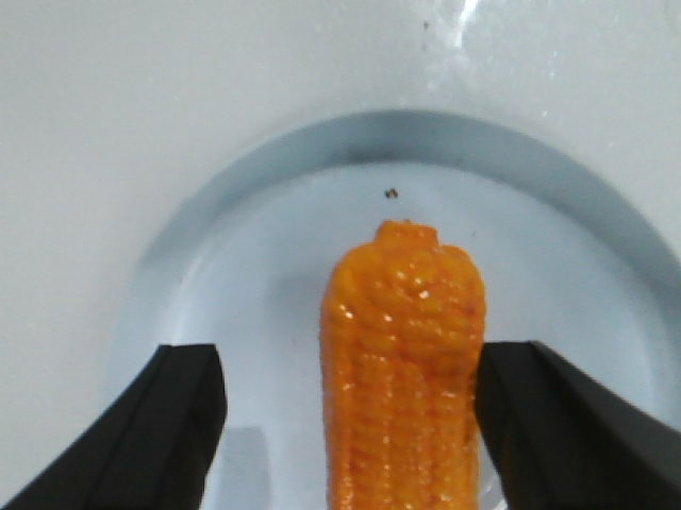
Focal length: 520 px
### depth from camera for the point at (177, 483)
8.2 centimeters from the camera.

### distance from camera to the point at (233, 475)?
Maybe 16.8 centimeters.

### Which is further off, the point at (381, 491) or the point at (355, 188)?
The point at (355, 188) is the more distant one.

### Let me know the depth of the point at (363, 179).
Somewhere near 16.2 centimeters.

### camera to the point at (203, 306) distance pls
Its depth is about 17.0 centimeters.

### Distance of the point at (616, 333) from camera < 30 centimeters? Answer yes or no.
yes

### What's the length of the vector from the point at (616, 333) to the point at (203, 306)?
I get 12.4 centimeters.

